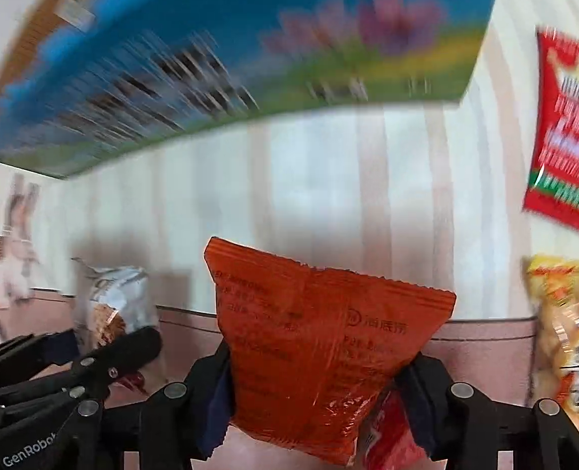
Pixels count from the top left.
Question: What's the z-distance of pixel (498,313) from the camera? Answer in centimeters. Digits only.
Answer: 14.9

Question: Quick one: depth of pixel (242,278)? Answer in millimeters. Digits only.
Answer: 96

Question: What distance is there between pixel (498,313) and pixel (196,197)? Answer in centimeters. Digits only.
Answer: 21.5

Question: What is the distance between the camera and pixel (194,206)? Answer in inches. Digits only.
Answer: 8.5

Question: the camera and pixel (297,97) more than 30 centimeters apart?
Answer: No

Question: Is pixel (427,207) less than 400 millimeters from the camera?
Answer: Yes

